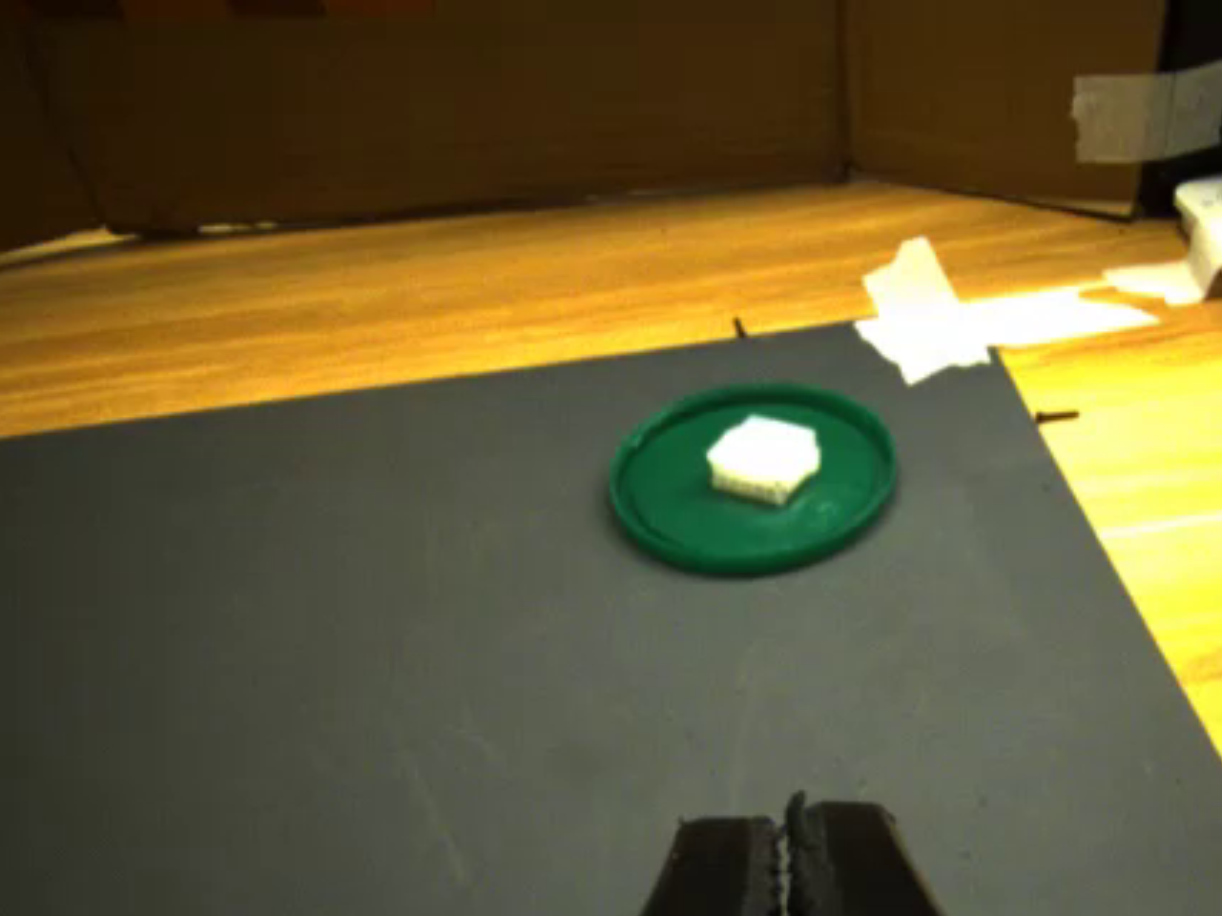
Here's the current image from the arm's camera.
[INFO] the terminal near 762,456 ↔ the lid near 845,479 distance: 21 mm
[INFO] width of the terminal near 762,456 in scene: 27 mm
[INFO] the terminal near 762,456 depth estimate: 422 mm
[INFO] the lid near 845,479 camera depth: 421 mm
